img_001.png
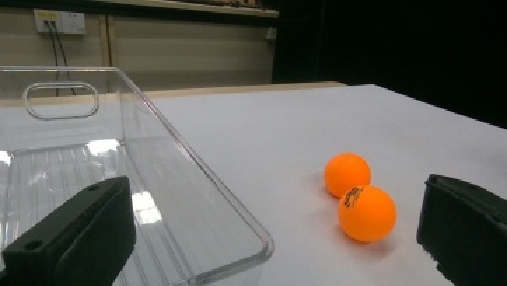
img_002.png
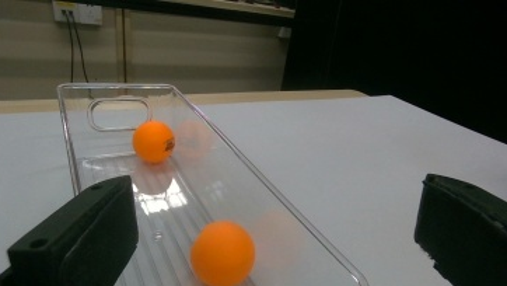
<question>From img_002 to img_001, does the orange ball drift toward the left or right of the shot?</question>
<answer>right</answer>
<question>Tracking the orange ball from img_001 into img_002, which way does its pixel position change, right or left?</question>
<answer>left</answer>
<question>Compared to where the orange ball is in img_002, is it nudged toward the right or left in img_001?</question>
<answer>right</answer>
